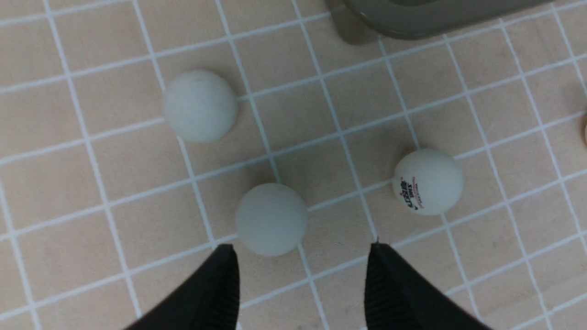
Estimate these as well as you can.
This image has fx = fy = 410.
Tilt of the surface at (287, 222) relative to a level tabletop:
13°
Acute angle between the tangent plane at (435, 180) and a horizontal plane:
4°
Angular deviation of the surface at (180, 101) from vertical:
63°
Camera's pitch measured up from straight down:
15°
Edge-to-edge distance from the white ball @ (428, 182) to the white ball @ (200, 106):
0.10 m
